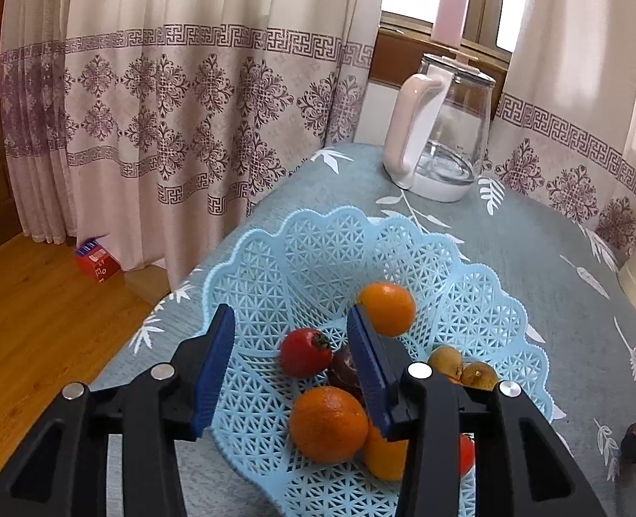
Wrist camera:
Q: So how far away from us is the surface at (281,26) in this picture? In m, please. Format: JSON
A: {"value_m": 0.474}
Q: What distance separates the surface at (281,26) from the surface at (311,103)? In m, please. Format: JSON
A: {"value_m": 0.170}
Q: Can you tell if the surface at (458,172) is closer to the camera than the surface at (377,72)? Format: JSON
A: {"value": true}
Q: From where the camera is, is the surface at (512,180) the more distant one compared to the surface at (536,288)? Format: JSON
A: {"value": true}
